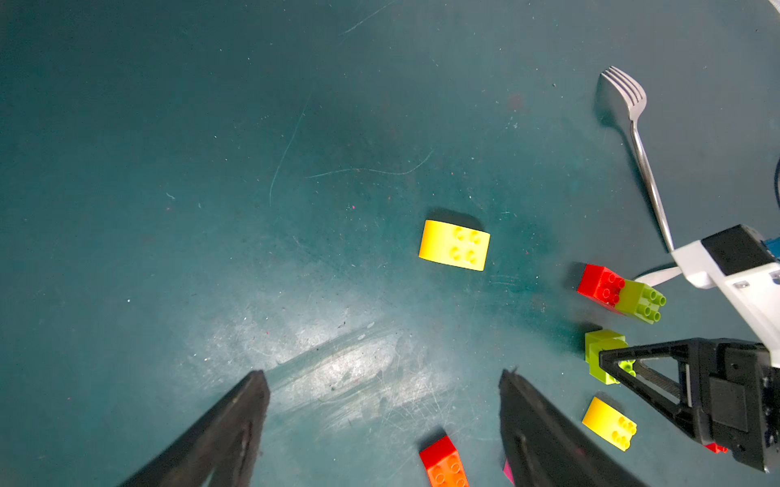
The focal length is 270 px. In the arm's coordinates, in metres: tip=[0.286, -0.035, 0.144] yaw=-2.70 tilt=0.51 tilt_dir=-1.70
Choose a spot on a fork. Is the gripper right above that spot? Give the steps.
Fork: pixel (629, 88)
Going straight down, the gripper lands at: (338, 293)
Error right in the picture ~ 0.299 m
Error up in the picture ~ 0.183 m
Picture right, in the arm's axes = (cos(yaw), sin(yaw)) = (cos(-2.70), sin(-2.70)) = (-0.904, -0.427)
Picture up, in the arm's axes = (-sin(yaw), cos(yaw)) = (0.427, -0.904)
Move = error right * picture right + error up * picture up = 0.299 * (-0.904, -0.427) + 0.183 * (0.427, -0.904) = (-0.192, -0.293) m
Target = tip + move = (0.286, -0.035) + (-0.192, -0.293) = (0.094, -0.328) m
Distance to move = sqrt((-0.192)**2 + (-0.293)**2) = 0.350 m
Lined up (within 0.02 m)? 0.350 >= 0.02, so no
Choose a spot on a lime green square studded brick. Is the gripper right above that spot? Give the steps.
Lime green square studded brick: pixel (640, 303)
Going straight down, the gripper lands at: (338, 293)
Error right in the picture ~ 0.290 m
Error up in the picture ~ -0.021 m
Picture right, in the arm's axes = (cos(yaw), sin(yaw)) = (cos(-2.70), sin(-2.70)) = (-0.904, -0.427)
Picture up, in the arm's axes = (-sin(yaw), cos(yaw)) = (0.427, -0.904)
Move = error right * picture right + error up * picture up = 0.290 * (-0.904, -0.427) + (-0.021) * (0.427, -0.904) = (-0.271, -0.105) m
Target = tip + move = (0.286, -0.035) + (-0.271, -0.105) = (0.015, -0.140) m
Distance to move = sqrt((-0.271)**2 + (-0.105)**2) = 0.291 m
Lined up (within 0.02 m)? 0.291 >= 0.02, so no
